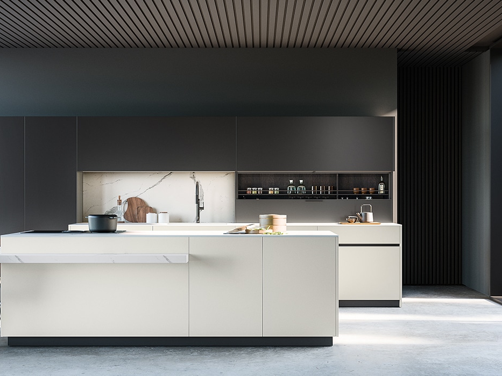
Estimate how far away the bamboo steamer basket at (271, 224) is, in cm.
514.1
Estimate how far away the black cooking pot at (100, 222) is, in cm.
493.0
